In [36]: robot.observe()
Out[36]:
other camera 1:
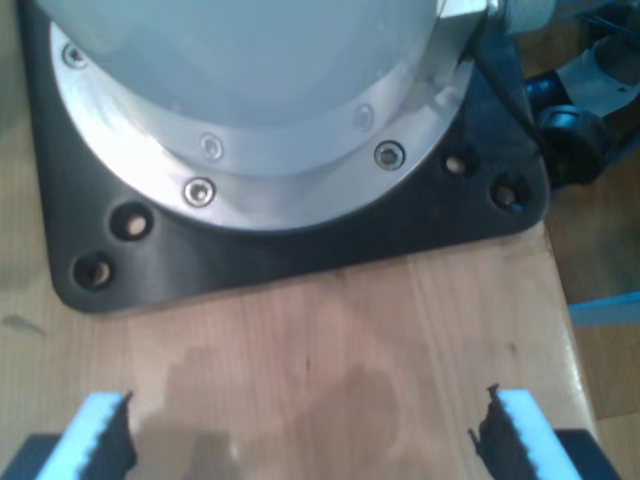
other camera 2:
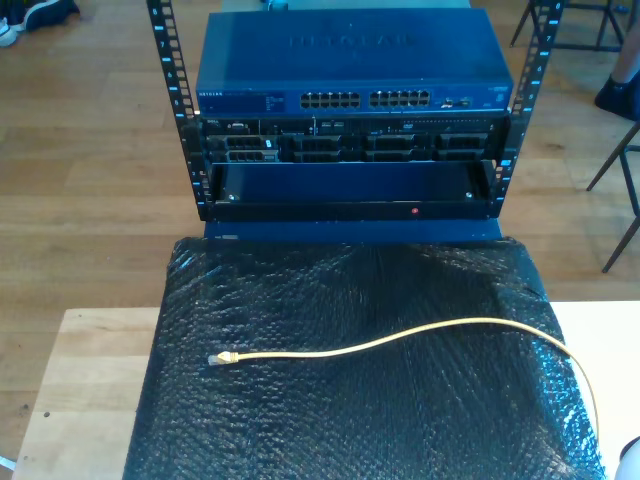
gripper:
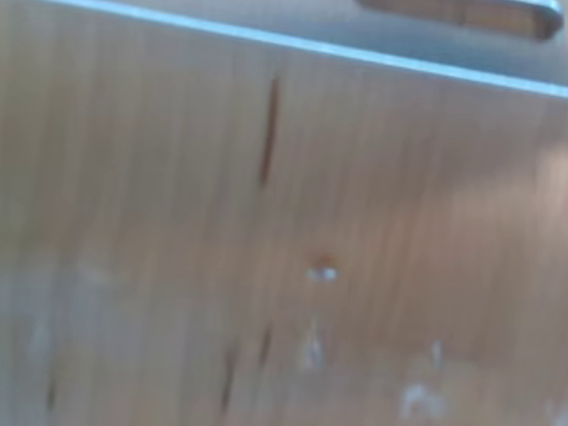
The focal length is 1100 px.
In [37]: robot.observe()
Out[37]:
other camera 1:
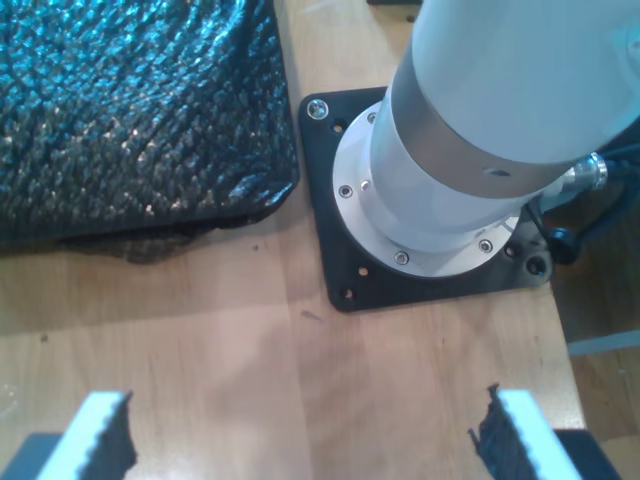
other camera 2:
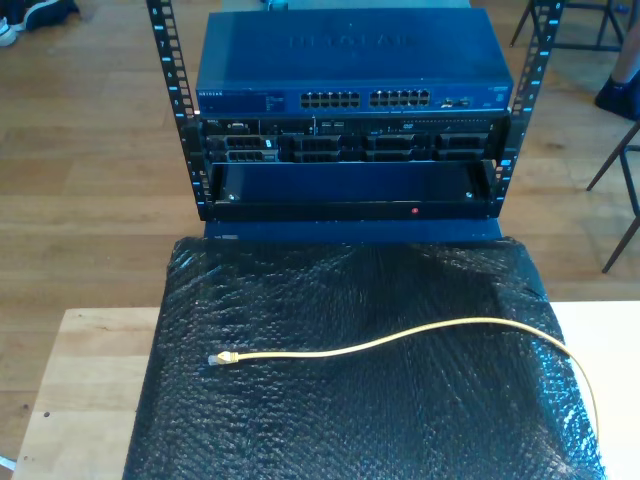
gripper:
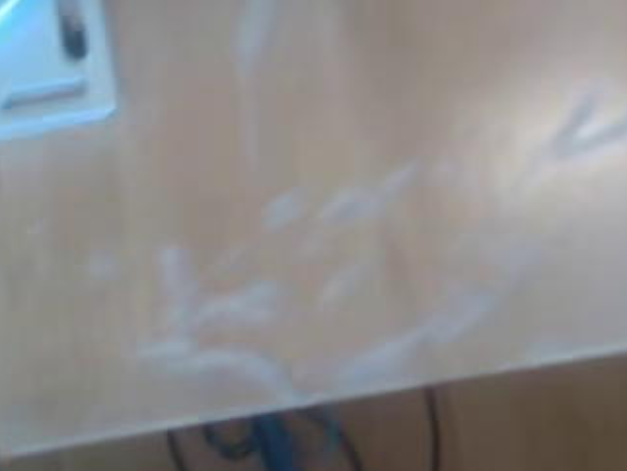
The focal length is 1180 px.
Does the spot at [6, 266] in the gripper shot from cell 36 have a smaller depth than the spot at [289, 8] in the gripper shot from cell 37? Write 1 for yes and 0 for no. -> 1
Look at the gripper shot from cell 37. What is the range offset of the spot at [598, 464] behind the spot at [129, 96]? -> 786 millimetres
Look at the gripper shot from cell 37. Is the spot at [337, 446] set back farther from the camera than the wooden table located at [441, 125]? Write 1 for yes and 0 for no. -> 1
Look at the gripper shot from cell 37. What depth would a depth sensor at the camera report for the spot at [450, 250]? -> 416 millimetres
